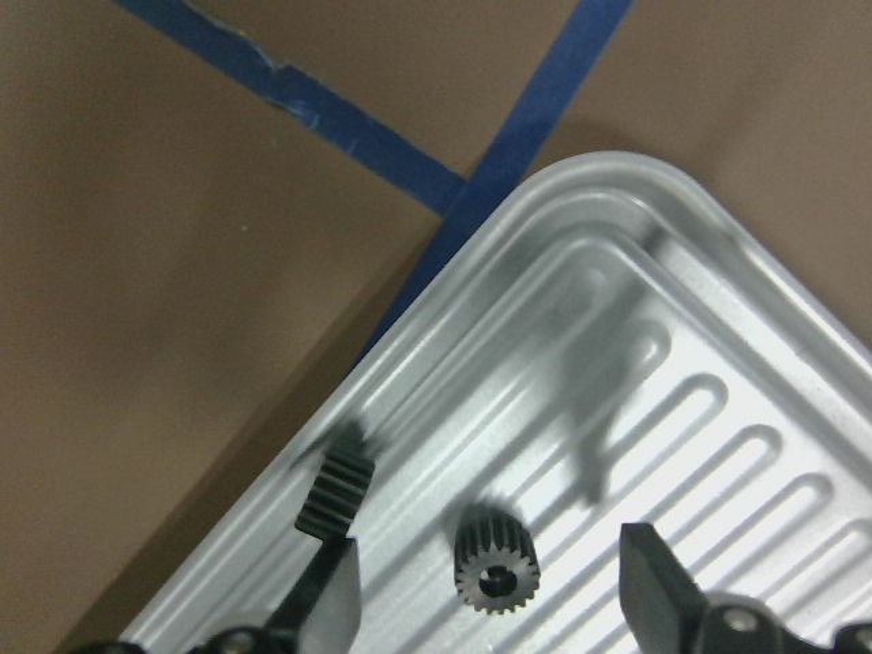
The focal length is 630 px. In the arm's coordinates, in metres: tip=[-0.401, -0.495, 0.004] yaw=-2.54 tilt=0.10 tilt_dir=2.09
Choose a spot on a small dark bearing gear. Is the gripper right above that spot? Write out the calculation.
Small dark bearing gear: pixel (499, 578)
Going straight down, the gripper lands at: (485, 555)
Gap right in the image ≈ 0.003 m
Gap up in the image ≈ -0.006 m
Image right, in the arm's axes = (cos(yaw), sin(yaw)) = (cos(-2.54), sin(-2.54)) = (-0.824, -0.566)
Image up, in the arm's axes = (-sin(yaw), cos(yaw)) = (0.566, -0.824)
Move = gap right · image right + gap up · image up = 0.003 · (-0.824, -0.566) + (-0.006) · (0.566, -0.824) = (-0.006, 0.003) m
Goal = tip + move = (-0.401, -0.495) + (-0.006, 0.003) = (-0.407, -0.492) m
Distance to move = √((-0.006)² + 0.003²) = 0.007 m
Lined up (within 0.02 m)? 0.007 < 0.02, so yes
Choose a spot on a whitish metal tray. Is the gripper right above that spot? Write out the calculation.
Whitish metal tray: pixel (710, 273)
Going straight down, the gripper lands at: (485, 555)
Gap right in the image ≈ 0.053 m
Gap up in the image ≈ 0.070 m
Image right, in the arm's axes = (cos(yaw), sin(yaw)) = (cos(-2.54), sin(-2.54)) = (-0.824, -0.566)
Image up, in the arm's axes = (-sin(yaw), cos(yaw)) = (0.566, -0.824)
Move = gap right · image right + gap up · image up = 0.053 · (-0.824, -0.566) + 0.070 · (0.566, -0.824) = (-0.004, -0.088) m
Goal = tip + move = (-0.401, -0.495) + (-0.004, -0.088) = (-0.405, -0.583) m
Distance to move = √((-0.004)² + (-0.088)²) = 0.088 m
Lined up (within 0.02 m)? 0.088 ≥ 0.02, so no
